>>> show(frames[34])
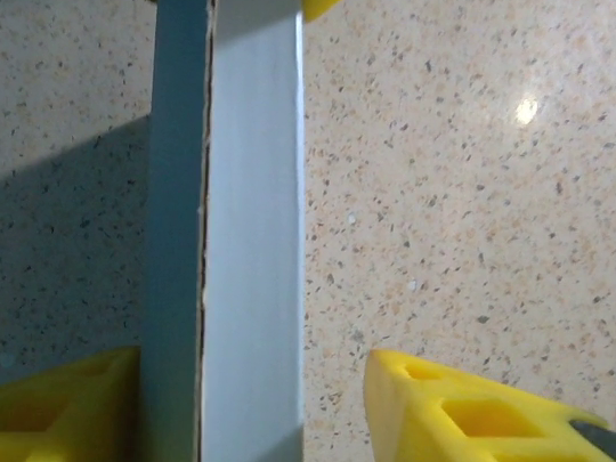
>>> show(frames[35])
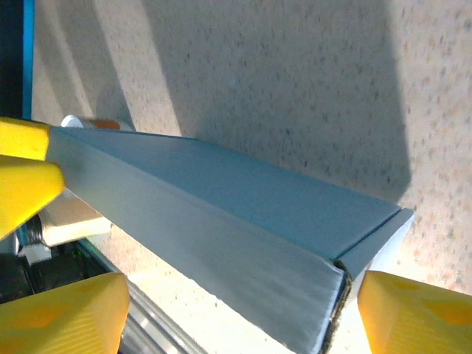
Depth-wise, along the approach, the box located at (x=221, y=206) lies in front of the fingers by 2 centimetres.
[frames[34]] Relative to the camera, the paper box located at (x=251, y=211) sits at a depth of 7 centimetres.
